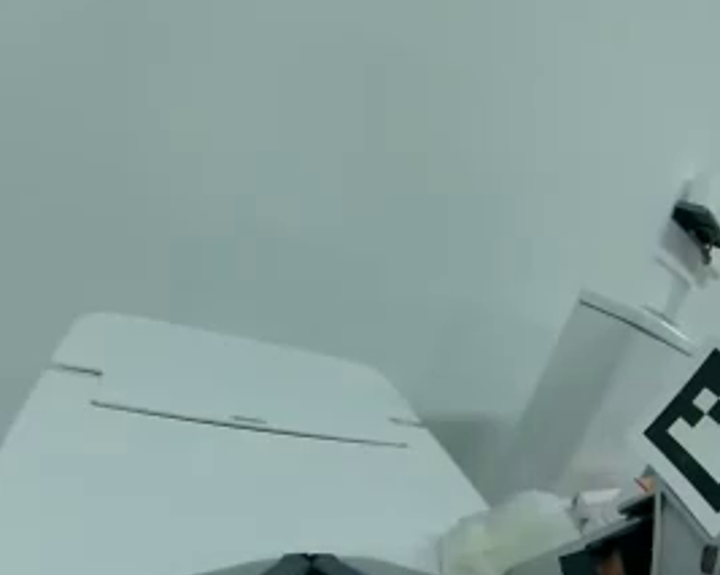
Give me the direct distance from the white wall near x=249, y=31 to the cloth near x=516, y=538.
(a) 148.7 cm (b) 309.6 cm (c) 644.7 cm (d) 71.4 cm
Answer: d
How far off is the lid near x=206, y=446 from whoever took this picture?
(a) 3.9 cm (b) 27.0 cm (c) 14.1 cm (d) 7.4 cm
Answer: b
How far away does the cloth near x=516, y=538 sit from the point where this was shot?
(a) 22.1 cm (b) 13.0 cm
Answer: a
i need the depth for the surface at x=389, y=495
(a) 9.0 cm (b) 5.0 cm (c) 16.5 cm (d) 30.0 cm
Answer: d
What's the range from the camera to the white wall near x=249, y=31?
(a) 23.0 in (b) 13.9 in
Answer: a
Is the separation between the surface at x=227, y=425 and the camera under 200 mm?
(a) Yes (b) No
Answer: b
